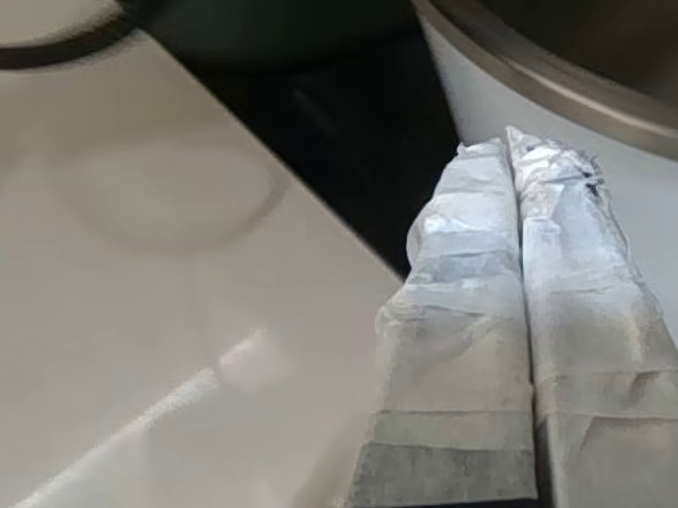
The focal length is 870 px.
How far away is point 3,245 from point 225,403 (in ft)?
0.507

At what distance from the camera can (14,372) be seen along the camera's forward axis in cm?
35.5

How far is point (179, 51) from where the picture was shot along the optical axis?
0.460 m

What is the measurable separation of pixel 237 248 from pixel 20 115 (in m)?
0.180

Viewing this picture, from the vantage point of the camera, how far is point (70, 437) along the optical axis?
325 millimetres

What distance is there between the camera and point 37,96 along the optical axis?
0.475 metres

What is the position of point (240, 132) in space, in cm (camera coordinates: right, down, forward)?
(-4.4, -5.6, 40.3)

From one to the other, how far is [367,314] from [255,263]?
0.188 feet

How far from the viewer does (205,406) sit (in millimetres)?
313

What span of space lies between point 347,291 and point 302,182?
0.065m

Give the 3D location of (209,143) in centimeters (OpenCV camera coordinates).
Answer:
(-5.8, -5.1, 40.4)

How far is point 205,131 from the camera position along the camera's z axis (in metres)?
0.411

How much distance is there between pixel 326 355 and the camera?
1.015ft

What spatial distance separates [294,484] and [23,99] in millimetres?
293

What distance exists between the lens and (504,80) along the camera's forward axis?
196 millimetres

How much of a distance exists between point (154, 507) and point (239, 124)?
0.181 m

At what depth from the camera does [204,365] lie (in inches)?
12.78

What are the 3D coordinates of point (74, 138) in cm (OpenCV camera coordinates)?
(-12.7, -5.7, 44.0)
